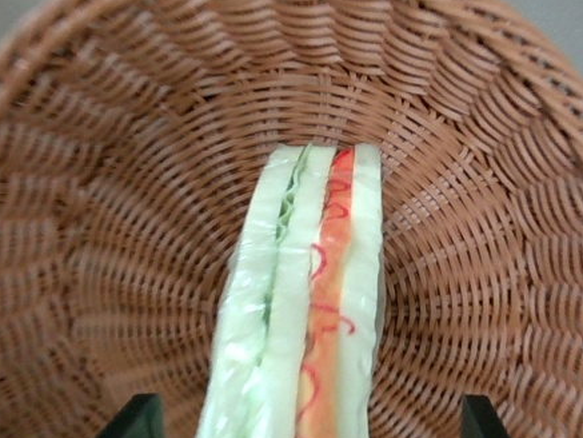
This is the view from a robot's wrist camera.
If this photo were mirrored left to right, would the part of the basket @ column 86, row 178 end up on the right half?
Yes.

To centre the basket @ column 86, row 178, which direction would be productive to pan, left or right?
Left.

